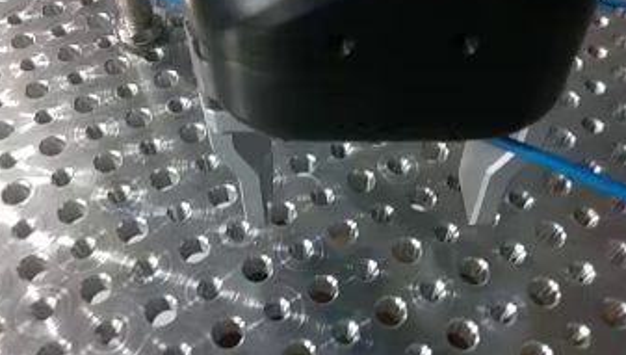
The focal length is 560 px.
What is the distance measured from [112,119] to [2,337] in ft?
0.257

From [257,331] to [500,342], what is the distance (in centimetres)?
6.6

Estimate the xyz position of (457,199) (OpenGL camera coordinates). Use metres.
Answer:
(0.047, -0.007, -0.180)

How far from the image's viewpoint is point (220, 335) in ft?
0.511

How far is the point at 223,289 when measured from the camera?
161 millimetres

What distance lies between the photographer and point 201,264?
0.166m

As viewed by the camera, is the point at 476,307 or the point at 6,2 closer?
the point at 476,307

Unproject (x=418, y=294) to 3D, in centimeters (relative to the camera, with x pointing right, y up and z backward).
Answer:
(3.0, -3.4, -16.0)

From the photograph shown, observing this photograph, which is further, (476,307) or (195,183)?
(195,183)

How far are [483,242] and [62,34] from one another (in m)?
0.177

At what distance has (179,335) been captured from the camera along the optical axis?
153 mm

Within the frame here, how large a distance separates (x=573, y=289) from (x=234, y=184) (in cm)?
10.7

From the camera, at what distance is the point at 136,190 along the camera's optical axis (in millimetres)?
181

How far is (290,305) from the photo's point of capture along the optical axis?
0.159 meters

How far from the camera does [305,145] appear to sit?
0.626ft

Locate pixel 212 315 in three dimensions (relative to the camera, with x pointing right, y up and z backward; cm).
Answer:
(-2.8, -3.8, -15.7)

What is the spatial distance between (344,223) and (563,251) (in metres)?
0.067

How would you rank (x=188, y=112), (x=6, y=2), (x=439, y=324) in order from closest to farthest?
(x=439, y=324)
(x=188, y=112)
(x=6, y=2)

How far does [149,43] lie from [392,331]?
143mm

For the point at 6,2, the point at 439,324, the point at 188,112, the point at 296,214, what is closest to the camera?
the point at 439,324

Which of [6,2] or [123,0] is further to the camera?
[6,2]

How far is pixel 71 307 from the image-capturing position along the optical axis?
15.8 cm

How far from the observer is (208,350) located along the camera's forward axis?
0.151m
